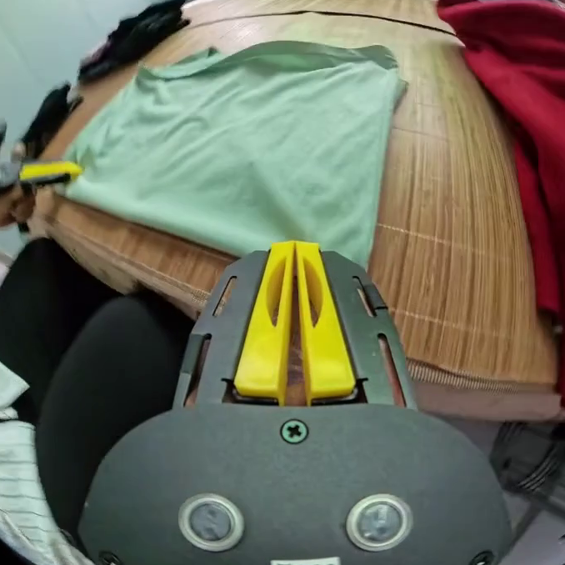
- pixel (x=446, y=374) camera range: 17 centimeters
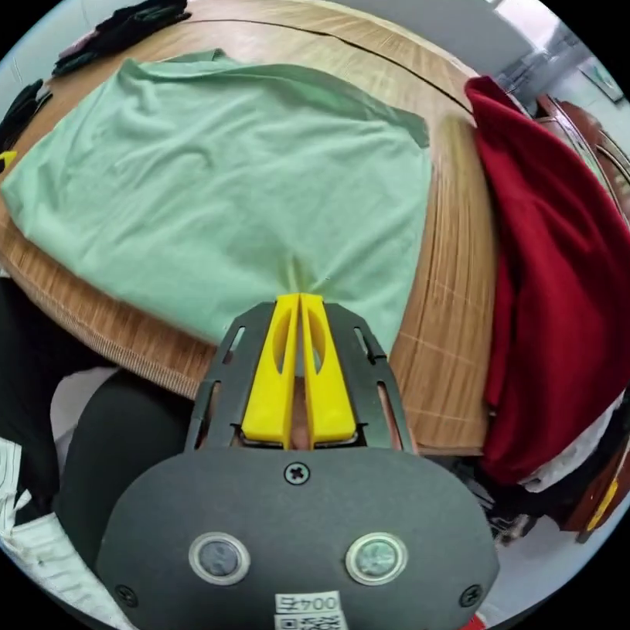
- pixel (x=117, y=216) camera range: 17 centimeters
